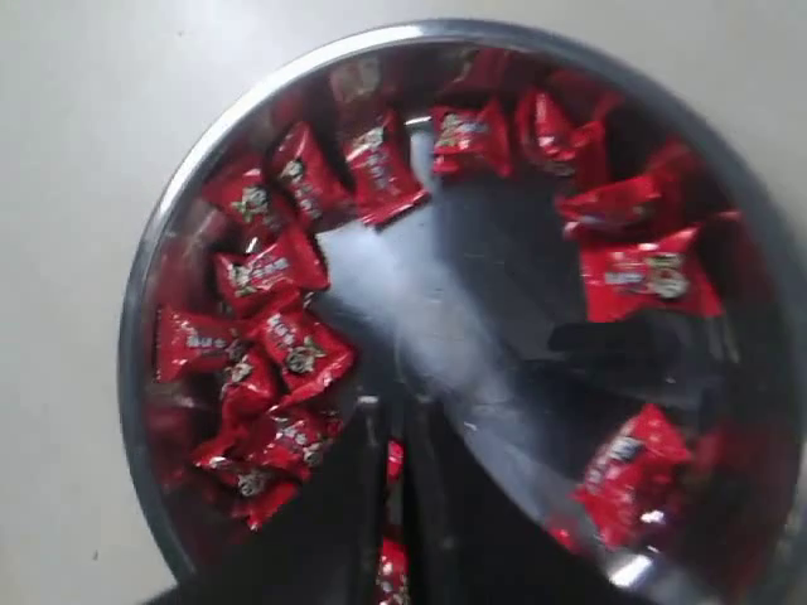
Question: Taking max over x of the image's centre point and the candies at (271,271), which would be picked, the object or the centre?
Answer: the centre

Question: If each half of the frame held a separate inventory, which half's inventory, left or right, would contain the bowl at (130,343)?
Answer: left

